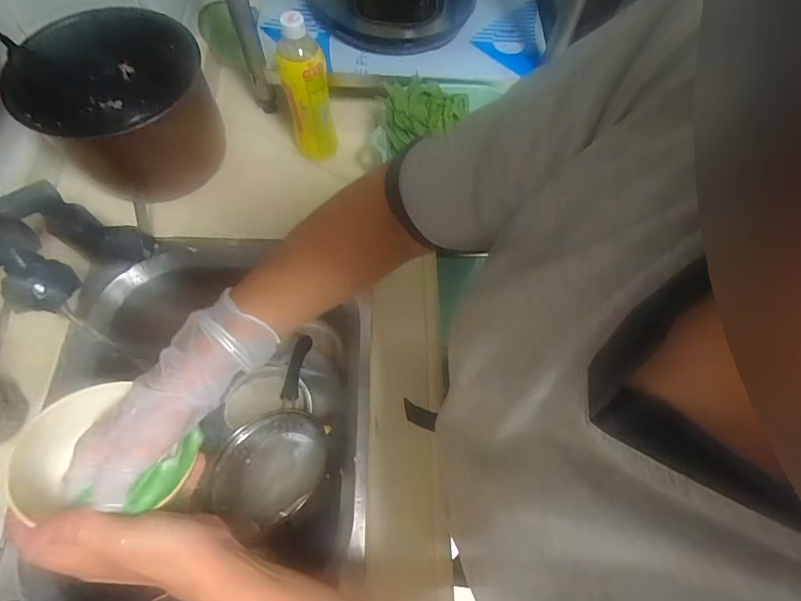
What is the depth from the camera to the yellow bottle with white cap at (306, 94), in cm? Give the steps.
Edge pixels: (291, 10), (318, 161)
Real size parallel to the image plane ~ 22.6 cm
Apparent size = sqrt((318 - 291)**2 + (161 - 10)**2) = 153 px
Focal length ~ 420 px
Distance = focal length * real size / apparent size = 420 * 22.6 / 153 = 62.0 cm
